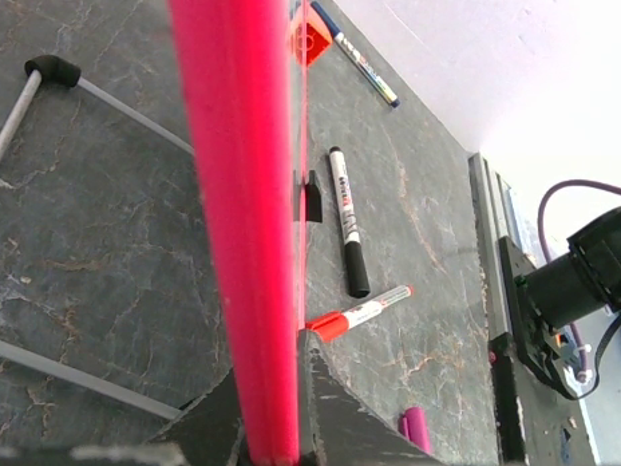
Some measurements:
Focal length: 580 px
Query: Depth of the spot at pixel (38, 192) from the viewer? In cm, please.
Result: 22.9 centimeters
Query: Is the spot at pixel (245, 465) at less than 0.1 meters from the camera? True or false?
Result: true
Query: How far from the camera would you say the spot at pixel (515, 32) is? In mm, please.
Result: 750 millimeters
